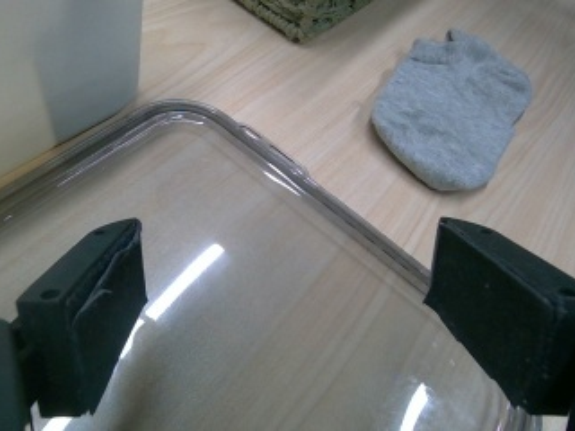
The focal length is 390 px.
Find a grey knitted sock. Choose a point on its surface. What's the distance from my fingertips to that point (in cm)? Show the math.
Where the fingertips would meet: at (283, 241), depth ≈ 11.4 cm
Grey knitted sock: at (451, 103), depth ≈ 23.2 cm
Ahead = object depth − fingertip depth = 23.2 − 11.4 = 11.8 cm
Right of the fingertips ≈ 11.1 cm
Down from the fingertips ≈ -7.5 cm
Total distance = √(ahead² + right² + down²) = √(11.8² + 11.1² + (-7.5)²) = 17.9 cm
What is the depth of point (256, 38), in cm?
23.2
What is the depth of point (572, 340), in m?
0.064
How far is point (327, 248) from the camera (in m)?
0.165
